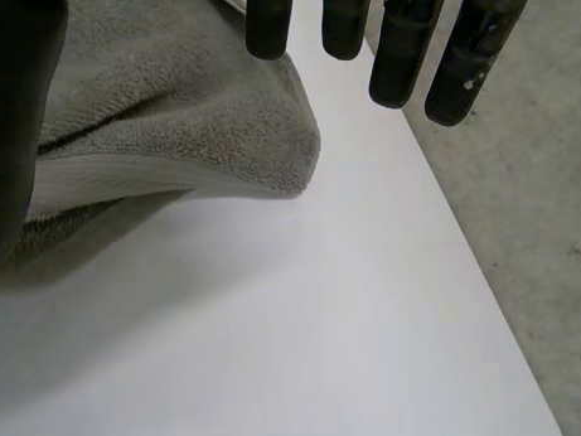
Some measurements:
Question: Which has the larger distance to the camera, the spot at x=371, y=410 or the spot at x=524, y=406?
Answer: the spot at x=524, y=406

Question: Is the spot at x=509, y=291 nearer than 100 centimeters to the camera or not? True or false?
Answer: true

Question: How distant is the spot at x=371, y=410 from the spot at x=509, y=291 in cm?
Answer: approx. 33.3 centimeters

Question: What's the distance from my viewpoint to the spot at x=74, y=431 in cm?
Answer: approx. 22.8 centimeters

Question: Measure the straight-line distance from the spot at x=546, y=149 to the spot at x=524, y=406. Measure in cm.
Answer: approx. 29.9 centimeters

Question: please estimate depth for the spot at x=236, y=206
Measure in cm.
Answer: approx. 36.5 centimeters

